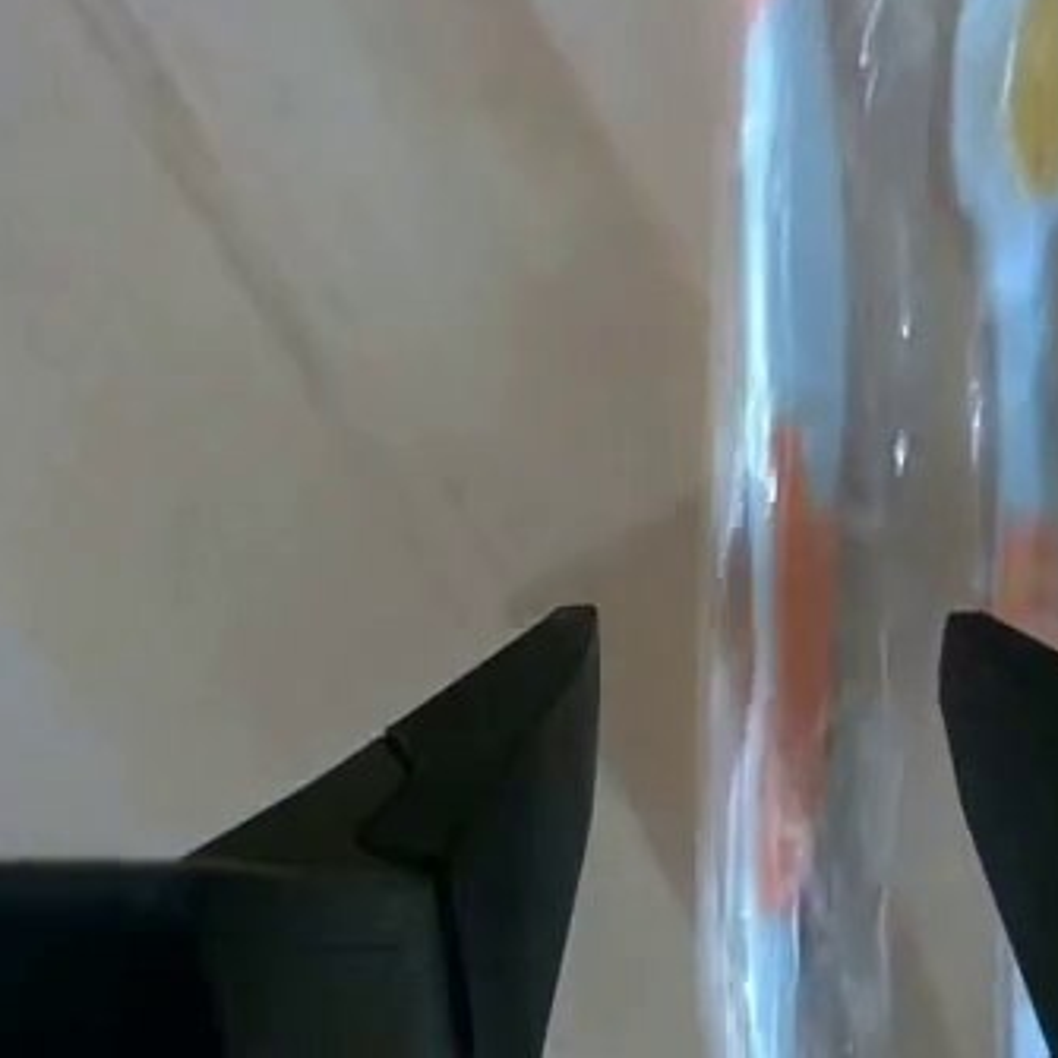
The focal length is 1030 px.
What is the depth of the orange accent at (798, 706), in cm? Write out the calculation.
Physical size ≈ 5.5 cm
Opposite edges: (793, 902), (806, 472)
Size in pixels = √((806 − 793)² + (902 − 472)²) = 430 px
Distance from the camera = focal length × physical size / size in pixels = 1030 × 5.5 / 430 = 13.2 cm
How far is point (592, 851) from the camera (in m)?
0.129
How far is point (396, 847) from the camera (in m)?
0.061
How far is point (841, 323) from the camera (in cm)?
12.3
